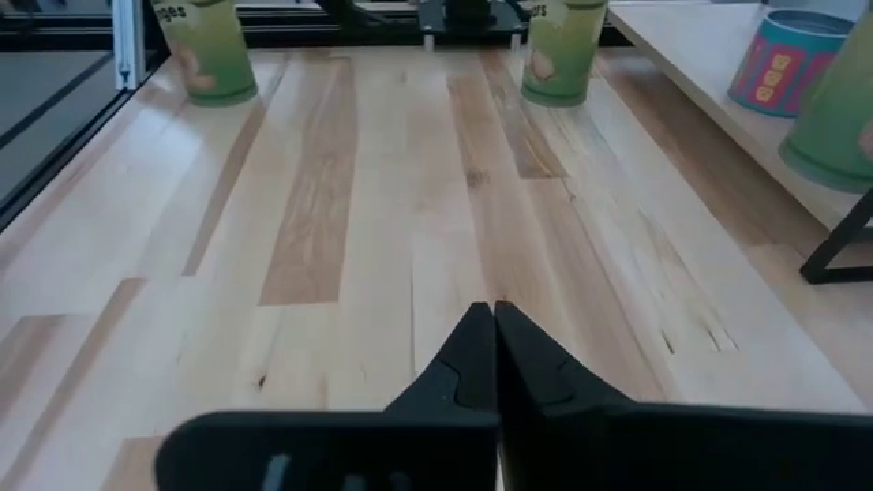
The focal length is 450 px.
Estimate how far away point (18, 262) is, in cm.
28.3
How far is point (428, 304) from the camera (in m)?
0.261
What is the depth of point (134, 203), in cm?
32.6
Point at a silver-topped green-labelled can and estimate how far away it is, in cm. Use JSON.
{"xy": [201, 27], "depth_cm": 38.1}
